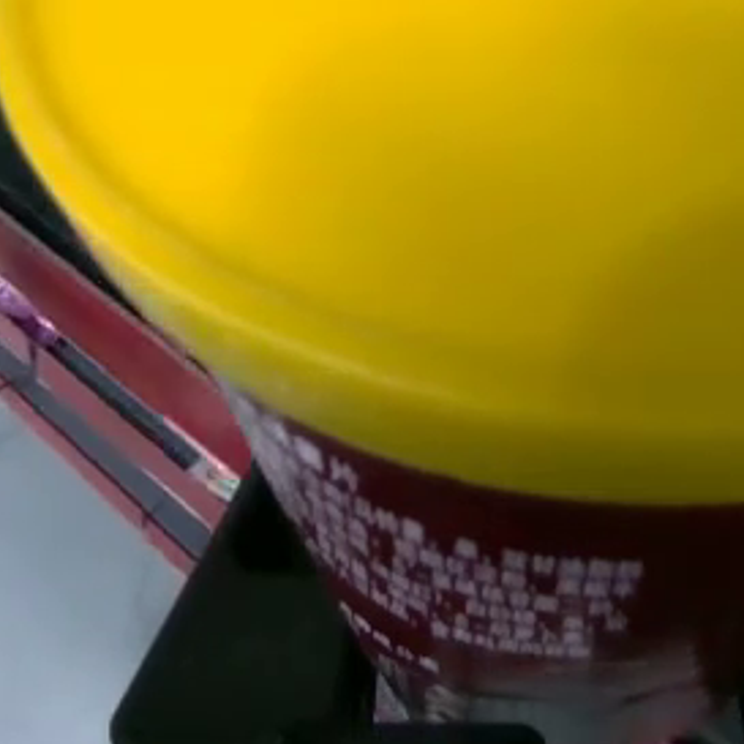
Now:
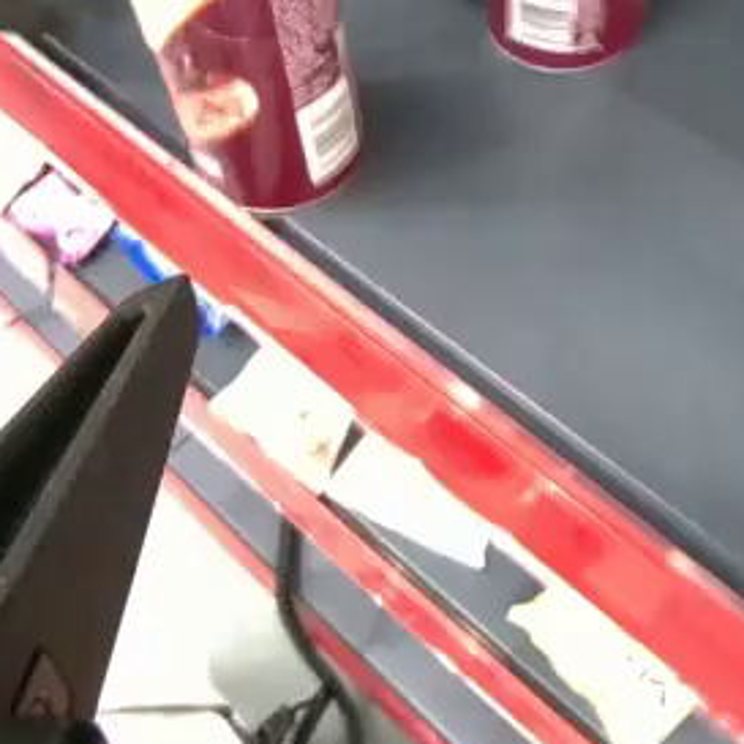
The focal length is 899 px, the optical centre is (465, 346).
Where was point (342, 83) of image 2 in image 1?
hidden
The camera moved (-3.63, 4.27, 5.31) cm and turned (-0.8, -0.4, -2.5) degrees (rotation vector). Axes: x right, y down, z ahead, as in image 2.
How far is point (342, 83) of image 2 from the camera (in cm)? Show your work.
Match in image 1: hidden, so can't triangulate
Depth ≈ 29.5 cm
